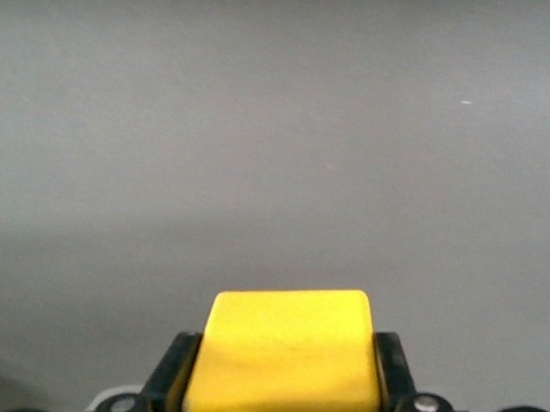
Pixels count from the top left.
block position in the image:
x=279, y=356
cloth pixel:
not found
